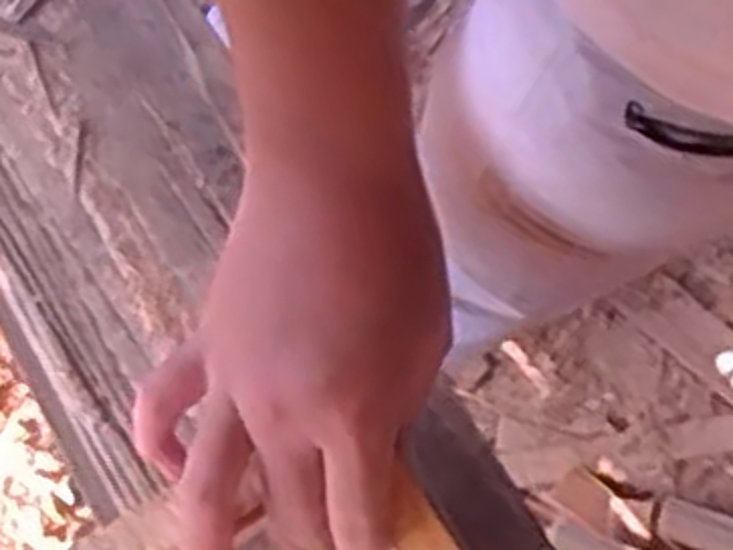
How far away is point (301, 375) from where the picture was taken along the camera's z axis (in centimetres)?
45.5

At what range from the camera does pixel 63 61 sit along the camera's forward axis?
0.63m

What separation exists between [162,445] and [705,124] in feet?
0.85

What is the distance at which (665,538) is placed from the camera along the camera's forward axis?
124.4 centimetres

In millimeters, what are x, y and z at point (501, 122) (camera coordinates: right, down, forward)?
(66, -76, 659)

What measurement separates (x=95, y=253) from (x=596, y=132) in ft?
0.76

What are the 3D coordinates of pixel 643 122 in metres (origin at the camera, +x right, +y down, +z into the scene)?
(0.115, -0.066, 0.573)

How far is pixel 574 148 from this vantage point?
0.61 m

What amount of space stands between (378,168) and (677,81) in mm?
159

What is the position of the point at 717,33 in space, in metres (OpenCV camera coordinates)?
(0.132, -0.093, 0.515)

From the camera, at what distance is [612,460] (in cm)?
127.7

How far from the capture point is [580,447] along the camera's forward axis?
1.28 metres

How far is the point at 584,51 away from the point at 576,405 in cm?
77.0

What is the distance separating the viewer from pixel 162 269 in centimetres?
59.9

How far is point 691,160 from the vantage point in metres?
0.58

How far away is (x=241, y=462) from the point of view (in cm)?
47.6
